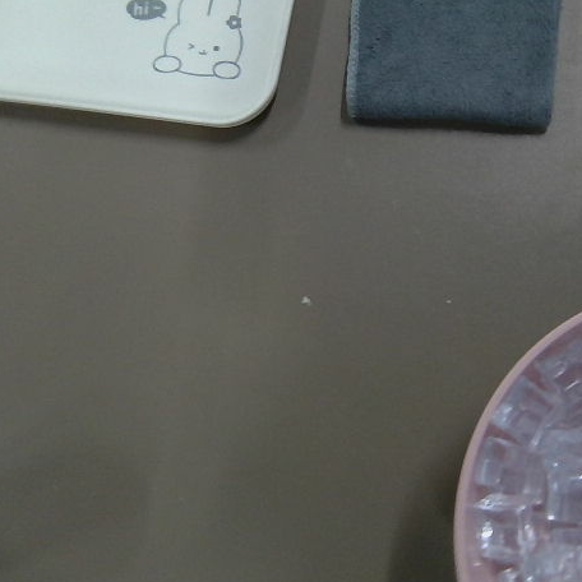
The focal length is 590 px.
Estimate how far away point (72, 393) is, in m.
0.366
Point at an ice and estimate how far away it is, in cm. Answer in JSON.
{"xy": [507, 469], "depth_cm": 26.8}
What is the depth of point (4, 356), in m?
0.376
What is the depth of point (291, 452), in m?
0.344
